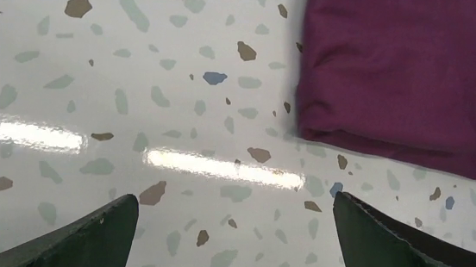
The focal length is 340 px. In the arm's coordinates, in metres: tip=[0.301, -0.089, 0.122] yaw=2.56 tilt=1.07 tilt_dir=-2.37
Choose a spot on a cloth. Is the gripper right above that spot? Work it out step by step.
Cloth: at (413, 77)
Where the gripper would land: (187, 201)
Error right in the image ≈ 0.196 m
Error up in the image ≈ 0.113 m
Image right, in the arm's axes = (cos(yaw), sin(yaw)) = (cos(2.56), sin(2.56)) = (-0.836, 0.549)
Image up, in the arm's axes = (-sin(yaw), cos(yaw)) = (-0.549, -0.836)
Move = error right · image right + error up · image up = 0.196 · (-0.836, 0.549) + 0.113 · (-0.549, -0.836) = (-0.226, 0.013) m
New position = tip + move = (0.301, -0.089) + (-0.226, 0.013) = (0.075, -0.076) m
Length of the move = √((-0.226)² + 0.013²) = 0.226 m
Lined up (within 0.02 m)? 0.226 ≥ 0.02, so no
